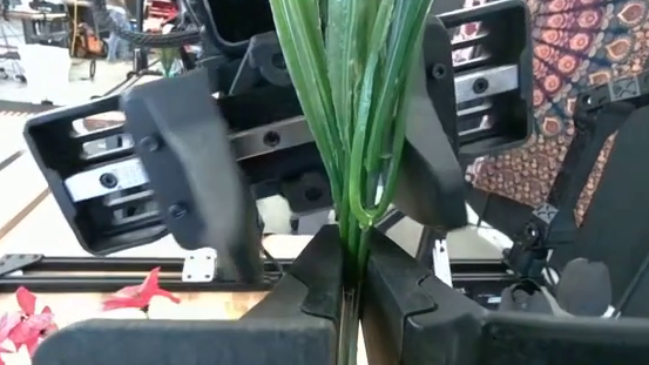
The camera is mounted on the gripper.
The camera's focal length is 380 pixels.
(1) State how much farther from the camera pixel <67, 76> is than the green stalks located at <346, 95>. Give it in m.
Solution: 3.943 meters.
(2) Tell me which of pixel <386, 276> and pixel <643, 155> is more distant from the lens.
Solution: Pixel <643, 155>, by depth.
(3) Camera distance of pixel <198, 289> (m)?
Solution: About 0.649 meters.
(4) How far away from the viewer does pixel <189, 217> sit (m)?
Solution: 0.132 meters.
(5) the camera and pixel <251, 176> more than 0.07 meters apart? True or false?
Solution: true
